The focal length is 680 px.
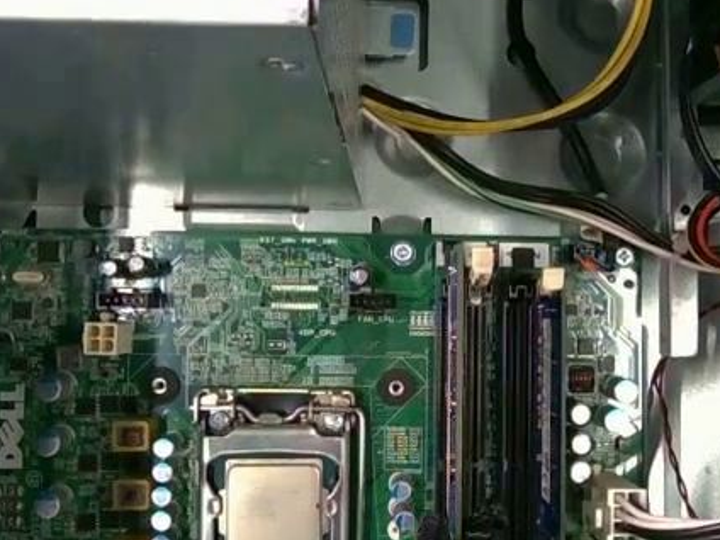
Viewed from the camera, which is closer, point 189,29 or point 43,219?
point 189,29

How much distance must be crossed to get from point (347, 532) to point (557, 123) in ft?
0.46

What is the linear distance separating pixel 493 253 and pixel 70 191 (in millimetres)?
128

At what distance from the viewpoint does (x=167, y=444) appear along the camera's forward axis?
0.21m

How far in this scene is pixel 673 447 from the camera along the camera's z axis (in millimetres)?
224

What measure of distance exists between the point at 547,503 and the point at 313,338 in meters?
0.09

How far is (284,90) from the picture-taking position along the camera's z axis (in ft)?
0.34

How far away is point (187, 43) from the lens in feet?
0.28

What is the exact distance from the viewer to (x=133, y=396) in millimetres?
219

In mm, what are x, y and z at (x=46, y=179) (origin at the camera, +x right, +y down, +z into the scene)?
(-82, -24, 185)

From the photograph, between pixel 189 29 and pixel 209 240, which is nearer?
pixel 189 29

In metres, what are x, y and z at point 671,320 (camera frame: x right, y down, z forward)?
(0.105, 0.017, 0.219)

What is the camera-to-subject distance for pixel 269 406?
21.6 cm

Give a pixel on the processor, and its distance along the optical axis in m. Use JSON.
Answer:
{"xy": [274, 518], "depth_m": 0.210}

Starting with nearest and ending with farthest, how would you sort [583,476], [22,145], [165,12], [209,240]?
1. [165,12]
2. [22,145]
3. [583,476]
4. [209,240]

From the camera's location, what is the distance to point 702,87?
0.687 feet

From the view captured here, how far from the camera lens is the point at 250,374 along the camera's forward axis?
0.22 m

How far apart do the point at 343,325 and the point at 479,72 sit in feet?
0.33
